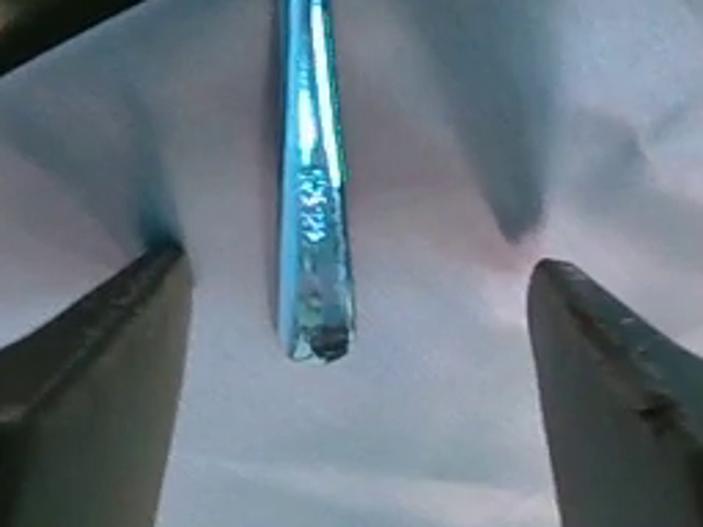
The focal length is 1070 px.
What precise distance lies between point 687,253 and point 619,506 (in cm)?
6.6

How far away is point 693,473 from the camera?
0.262ft

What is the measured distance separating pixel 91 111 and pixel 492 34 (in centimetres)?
4.8

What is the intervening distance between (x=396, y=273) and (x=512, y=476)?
75 mm

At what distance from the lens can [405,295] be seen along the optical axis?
0.161 meters

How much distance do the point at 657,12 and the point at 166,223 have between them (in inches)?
2.68

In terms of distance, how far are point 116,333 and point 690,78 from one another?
7.4 cm

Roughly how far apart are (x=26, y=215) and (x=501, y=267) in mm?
67

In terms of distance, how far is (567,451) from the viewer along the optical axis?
12.6 centimetres

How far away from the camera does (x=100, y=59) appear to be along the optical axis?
0.389 ft

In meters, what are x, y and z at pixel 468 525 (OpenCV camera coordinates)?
(0.025, 0.054, 0.232)

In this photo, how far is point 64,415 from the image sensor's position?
0.095m

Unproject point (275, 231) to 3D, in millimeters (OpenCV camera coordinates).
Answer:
(-10, -5, 146)

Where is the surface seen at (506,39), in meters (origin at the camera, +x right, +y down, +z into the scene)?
(0.018, -0.026, 0.120)

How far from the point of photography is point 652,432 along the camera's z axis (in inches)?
3.55

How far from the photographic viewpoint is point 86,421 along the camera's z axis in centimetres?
10.3

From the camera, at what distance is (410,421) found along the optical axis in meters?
0.193

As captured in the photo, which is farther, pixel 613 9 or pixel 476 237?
pixel 476 237

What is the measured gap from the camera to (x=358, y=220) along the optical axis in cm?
14.6
